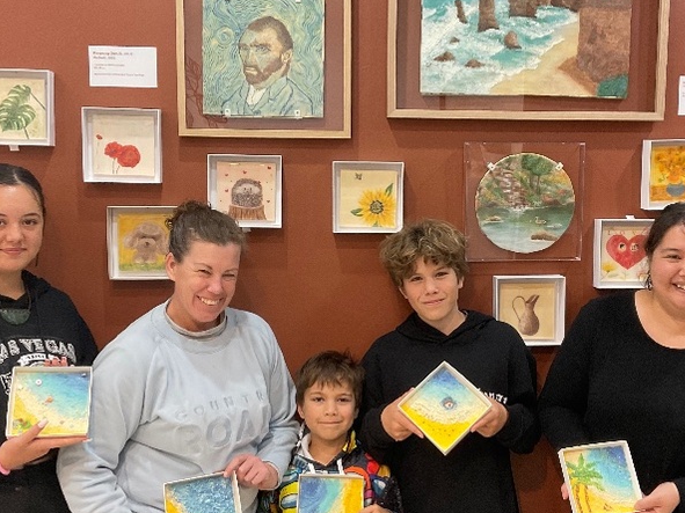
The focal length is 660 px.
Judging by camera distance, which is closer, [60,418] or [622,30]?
[60,418]

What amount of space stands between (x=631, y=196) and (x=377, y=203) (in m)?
0.99

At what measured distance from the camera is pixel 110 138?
8.06ft

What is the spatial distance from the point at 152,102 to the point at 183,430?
3.93 feet

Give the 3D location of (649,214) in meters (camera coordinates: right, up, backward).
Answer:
(1.21, 0.16, -2.50)

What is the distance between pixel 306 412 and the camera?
2233mm

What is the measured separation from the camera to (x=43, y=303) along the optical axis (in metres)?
2.21

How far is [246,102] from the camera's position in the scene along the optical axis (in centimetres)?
244

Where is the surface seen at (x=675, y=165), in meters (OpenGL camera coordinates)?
(1.29, 0.35, -2.45)

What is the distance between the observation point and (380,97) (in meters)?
2.46

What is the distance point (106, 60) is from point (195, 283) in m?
1.00

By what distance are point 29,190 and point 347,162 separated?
41.2 inches

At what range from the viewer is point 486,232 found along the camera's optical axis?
250cm

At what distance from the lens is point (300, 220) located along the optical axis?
2503mm

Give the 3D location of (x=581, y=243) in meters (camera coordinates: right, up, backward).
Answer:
(0.93, 0.05, -2.51)

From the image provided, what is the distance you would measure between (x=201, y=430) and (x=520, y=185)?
143 centimetres

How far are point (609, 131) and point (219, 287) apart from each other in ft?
5.19

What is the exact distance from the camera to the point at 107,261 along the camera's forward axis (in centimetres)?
252

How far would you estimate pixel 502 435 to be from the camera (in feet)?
6.94

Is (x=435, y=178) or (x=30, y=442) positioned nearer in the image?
(x=30, y=442)

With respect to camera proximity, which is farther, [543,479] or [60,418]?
[543,479]
